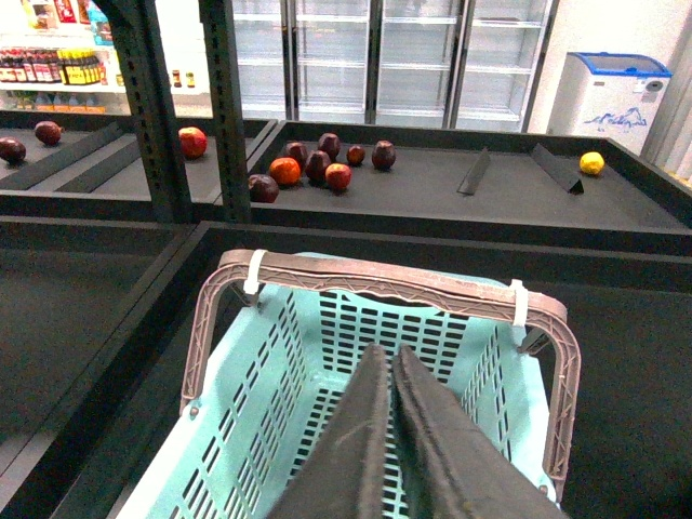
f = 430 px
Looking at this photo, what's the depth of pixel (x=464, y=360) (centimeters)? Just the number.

54.9

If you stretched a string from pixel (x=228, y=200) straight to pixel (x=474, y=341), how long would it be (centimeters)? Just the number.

57.4

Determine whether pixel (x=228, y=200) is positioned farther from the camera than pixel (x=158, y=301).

Yes.

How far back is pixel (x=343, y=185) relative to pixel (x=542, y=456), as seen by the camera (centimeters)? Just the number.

91.0

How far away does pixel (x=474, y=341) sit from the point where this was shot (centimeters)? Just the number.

52.6

